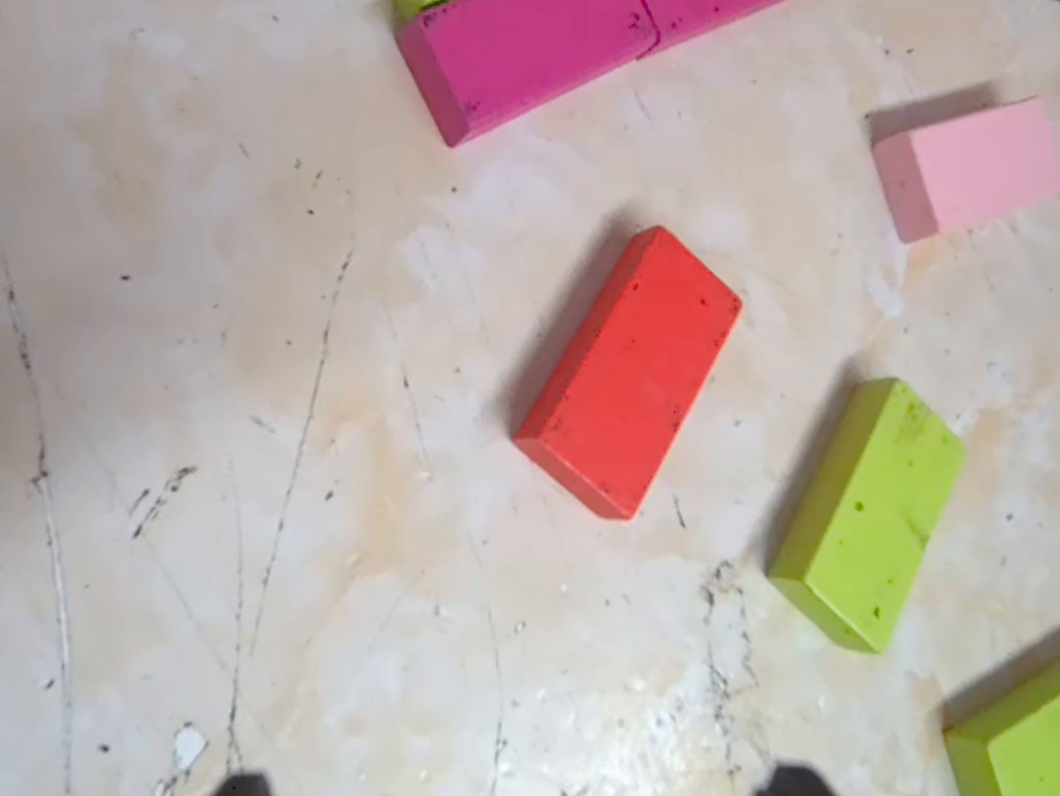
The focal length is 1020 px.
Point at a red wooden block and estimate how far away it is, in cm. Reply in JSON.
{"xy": [603, 425], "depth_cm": 23.1}
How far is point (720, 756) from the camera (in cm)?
24.3
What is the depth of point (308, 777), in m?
0.20
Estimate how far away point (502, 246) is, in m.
0.24
